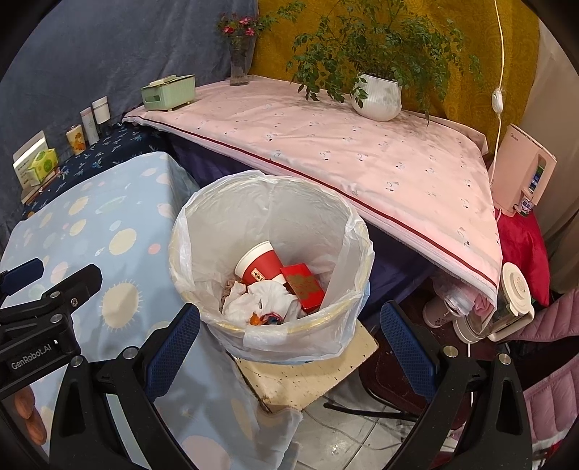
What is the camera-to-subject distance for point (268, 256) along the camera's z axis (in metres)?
0.41

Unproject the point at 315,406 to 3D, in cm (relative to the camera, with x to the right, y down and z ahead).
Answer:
(9.7, 65.4, 71.8)

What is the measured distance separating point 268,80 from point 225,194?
1.01 m

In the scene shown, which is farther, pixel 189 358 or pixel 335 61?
pixel 335 61

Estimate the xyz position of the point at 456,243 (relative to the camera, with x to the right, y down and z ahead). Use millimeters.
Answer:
(220, 1, 241)

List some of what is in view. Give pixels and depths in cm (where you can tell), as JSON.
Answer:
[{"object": "potted plant", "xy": [376, 94], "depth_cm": 49.2}, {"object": "white plastic bag", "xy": [203, 224], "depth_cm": 30.9}, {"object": "red paper cup", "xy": [259, 266], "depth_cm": 40.1}, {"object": "white appliance", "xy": [519, 174]}, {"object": "green tissue box", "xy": [168, 92], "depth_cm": 54.0}, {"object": "red box", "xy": [304, 287], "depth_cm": 38.6}]

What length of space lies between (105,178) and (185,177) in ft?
0.77

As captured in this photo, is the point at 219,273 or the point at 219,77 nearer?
the point at 219,273

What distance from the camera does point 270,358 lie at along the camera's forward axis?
0.758 ft

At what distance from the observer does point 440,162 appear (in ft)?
1.38

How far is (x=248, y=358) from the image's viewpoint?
9.46 inches

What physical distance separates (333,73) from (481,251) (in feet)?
1.92

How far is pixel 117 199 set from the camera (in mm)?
333

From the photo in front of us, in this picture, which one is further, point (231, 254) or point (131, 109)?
point (131, 109)

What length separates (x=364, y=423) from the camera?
2.167 feet

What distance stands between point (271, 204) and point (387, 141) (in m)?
0.32

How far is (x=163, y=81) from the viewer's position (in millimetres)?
497

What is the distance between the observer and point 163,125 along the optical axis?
0.53m
